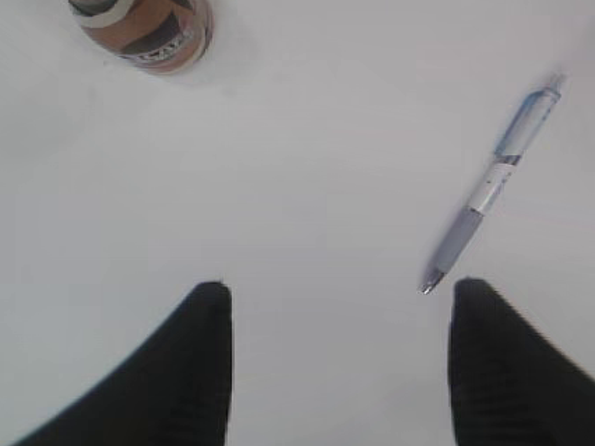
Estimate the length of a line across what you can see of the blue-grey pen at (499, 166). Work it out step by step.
True size ≈ 15.0 cm
Endpoints: (422, 291), (557, 74)
Apparent size = sqrt((557 - 422)^2 + (291 - 74)^2) = 256 px
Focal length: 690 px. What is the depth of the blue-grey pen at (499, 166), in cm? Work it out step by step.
Depth = focal length * true size / apparent size = 690 * 15.0 / 256 = 40.4 cm
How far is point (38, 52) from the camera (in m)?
0.412
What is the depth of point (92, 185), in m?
0.407
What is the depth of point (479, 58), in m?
0.407
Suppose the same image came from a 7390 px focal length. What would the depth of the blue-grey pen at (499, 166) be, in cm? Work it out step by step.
Depth = focal length * true size / apparent size = 7390 * 15.0 / 256 = 433.0 cm
